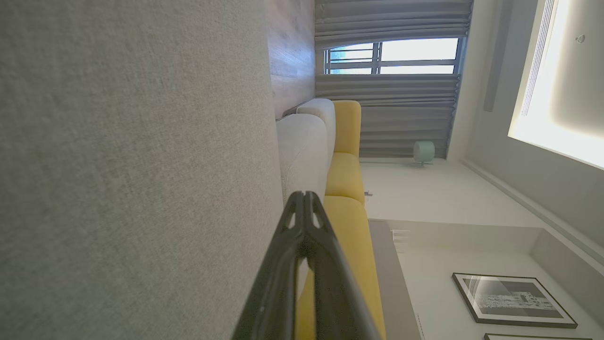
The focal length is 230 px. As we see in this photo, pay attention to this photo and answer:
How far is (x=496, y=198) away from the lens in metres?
2.32

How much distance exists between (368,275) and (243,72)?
104.0 cm

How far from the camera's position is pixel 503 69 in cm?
268.2

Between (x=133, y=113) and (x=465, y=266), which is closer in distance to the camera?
(x=133, y=113)

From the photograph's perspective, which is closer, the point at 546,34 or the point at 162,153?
the point at 162,153

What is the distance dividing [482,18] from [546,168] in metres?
2.10

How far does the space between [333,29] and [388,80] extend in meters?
1.07

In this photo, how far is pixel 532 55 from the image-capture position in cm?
223.1

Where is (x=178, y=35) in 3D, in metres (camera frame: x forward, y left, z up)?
(0.150, 0.082, 0.097)

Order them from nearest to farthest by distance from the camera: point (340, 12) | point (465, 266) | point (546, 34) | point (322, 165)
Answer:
point (322, 165), point (465, 266), point (546, 34), point (340, 12)

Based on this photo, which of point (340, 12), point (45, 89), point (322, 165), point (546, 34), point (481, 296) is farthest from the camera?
point (340, 12)

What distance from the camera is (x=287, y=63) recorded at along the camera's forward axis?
6.068ft

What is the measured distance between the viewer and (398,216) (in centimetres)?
205.0

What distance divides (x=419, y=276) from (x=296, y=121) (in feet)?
4.96

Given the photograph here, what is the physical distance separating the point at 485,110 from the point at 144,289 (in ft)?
13.13

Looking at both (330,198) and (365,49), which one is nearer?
(330,198)

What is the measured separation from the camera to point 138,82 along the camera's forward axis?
4.82 inches

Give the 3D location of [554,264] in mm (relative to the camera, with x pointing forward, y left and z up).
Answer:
(1682, -1976, -664)

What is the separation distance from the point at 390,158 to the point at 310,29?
2.19 meters

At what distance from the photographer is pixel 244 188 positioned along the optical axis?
0.25 meters

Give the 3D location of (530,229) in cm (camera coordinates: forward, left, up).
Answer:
(183.7, -191.5, -41.8)

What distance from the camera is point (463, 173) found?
300.2 centimetres

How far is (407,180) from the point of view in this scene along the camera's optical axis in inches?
111.42
